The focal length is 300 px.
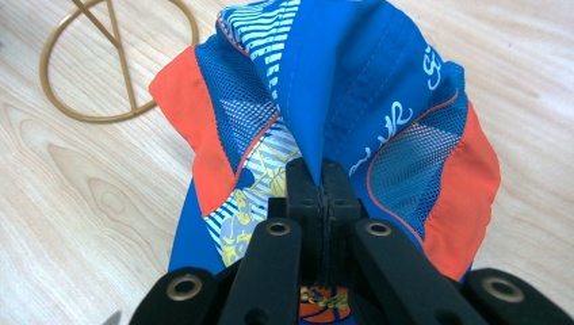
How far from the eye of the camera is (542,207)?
0.693ft

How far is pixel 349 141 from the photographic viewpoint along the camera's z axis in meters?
0.127

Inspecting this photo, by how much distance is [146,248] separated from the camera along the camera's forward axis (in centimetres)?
22.5

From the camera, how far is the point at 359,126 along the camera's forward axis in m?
0.126

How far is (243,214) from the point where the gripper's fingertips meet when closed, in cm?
3.5

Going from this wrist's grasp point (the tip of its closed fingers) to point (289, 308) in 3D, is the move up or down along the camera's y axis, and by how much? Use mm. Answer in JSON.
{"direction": "down", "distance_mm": 17}

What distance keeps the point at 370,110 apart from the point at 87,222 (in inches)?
9.32

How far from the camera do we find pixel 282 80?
0.105 m

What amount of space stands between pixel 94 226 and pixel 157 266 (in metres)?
0.065

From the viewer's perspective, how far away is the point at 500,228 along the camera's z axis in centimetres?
20.9

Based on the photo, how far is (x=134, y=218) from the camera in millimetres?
234

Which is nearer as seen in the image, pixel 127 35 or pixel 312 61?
pixel 312 61

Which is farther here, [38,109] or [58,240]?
[38,109]

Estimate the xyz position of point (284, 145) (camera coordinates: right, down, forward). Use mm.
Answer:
(-1, -7, 128)

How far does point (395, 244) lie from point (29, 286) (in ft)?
0.926

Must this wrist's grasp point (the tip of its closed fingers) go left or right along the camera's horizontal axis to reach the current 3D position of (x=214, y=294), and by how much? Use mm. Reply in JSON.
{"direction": "left", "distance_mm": 22}

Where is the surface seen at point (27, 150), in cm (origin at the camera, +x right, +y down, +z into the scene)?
(-23.2, -1.0, 26.2)

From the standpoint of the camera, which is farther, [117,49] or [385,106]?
[117,49]

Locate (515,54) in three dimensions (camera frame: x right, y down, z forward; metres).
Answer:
(0.199, -0.093, 0.254)

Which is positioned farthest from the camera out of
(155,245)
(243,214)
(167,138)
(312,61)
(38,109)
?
(38,109)

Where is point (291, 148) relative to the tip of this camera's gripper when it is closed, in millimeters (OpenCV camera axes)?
(-7, -13, 15)

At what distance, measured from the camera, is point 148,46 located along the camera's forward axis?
290mm

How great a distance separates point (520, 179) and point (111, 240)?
317mm

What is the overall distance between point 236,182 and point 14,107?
28.5 centimetres

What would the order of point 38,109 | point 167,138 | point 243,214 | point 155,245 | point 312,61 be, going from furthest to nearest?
point 38,109
point 167,138
point 155,245
point 243,214
point 312,61

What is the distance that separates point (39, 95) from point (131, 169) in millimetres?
133

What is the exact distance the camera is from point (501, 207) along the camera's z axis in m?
0.213
